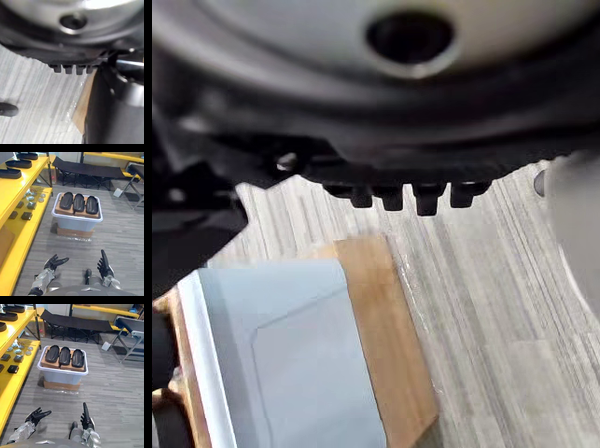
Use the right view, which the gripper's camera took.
Q1. I need the actual distance from the surface at column 331, row 329 to the bin located at column 296, row 368, not the on-screen one.
(A) 0.236 m
(B) 0.116 m
A1. (B)

Q2. How far does the camera sit from the bin located at column 296, row 368?
(A) 0.575 m
(B) 0.314 m
(C) 1.053 m
A2. (A)

Q3. distance from camera to the surface at column 581, row 157?
(A) 0.046 m
(B) 0.089 m
(C) 0.172 m
A3. (B)

